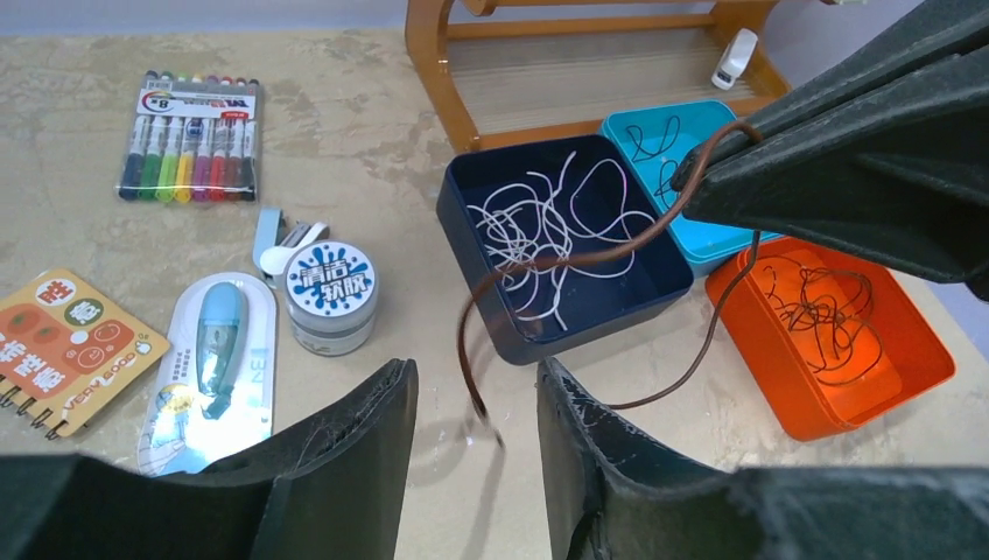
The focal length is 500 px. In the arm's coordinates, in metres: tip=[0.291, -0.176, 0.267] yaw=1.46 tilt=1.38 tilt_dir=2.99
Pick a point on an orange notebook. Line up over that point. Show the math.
Orange notebook: pixel (77, 347)
Where the gripper would land: (401, 496)
Error right in the picture ≈ -0.229 m
Error up in the picture ≈ 0.082 m
Picture right, in the arm's axes = (cos(yaw), sin(yaw)) = (cos(1.46), sin(1.46)) = (0.111, 0.994)
Picture up, in the arm's axes = (-sin(yaw), cos(yaw)) = (-0.994, 0.111)
Move = error right × picture right + error up × picture up = -0.229 × (0.111, 0.994) + 0.082 × (-0.994, 0.111) = (-0.107, -0.219) m
Target = tip + move = (0.291, -0.176) + (-0.107, -0.219) = (0.184, -0.395) m
Distance to move = √((-0.107)² + (-0.219)²) = 0.244 m
Lined up before the move (within 0.02 m)? 0.244 ≥ 0.02, so no
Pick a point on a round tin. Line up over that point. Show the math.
Round tin: pixel (331, 279)
Where the gripper would land: (401, 496)
Error right in the picture ≈ -0.068 m
Error up in the picture ≈ 0.126 m
Picture right, in the arm's axes = (cos(yaw), sin(yaw)) = (cos(1.46), sin(1.46)) = (0.111, 0.994)
Picture up, in the arm's axes = (-sin(yaw), cos(yaw)) = (-0.994, 0.111)
Move = error right × picture right + error up × picture up = -0.068 × (0.111, 0.994) + 0.126 × (-0.994, 0.111) = (-0.133, -0.054) m
Target = tip + move = (0.291, -0.176) + (-0.133, -0.054) = (0.158, -0.230) m
Distance to move = √((-0.133)² + (-0.054)²) = 0.144 m
Lined up before the move (within 0.02 m)? 0.144 ≥ 0.02, so no
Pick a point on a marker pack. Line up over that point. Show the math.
Marker pack: pixel (194, 148)
Where the gripper would land: (401, 496)
Error right in the picture ≈ -0.209 m
Error up in the picture ≈ 0.266 m
Picture right, in the arm's axes = (cos(yaw), sin(yaw)) = (cos(1.46), sin(1.46)) = (0.111, 0.994)
Picture up, in the arm's axes = (-sin(yaw), cos(yaw)) = (-0.994, 0.111)
Move = error right × picture right + error up × picture up = -0.209 × (0.111, 0.994) + 0.266 × (-0.994, 0.111) = (-0.288, -0.178) m
Target = tip + move = (0.291, -0.176) + (-0.288, -0.178) = (0.003, -0.354) m
Distance to move = √((-0.288)² + (-0.178)²) = 0.339 m
Lined up before the move (within 0.02 m)? 0.339 ≥ 0.02, so no
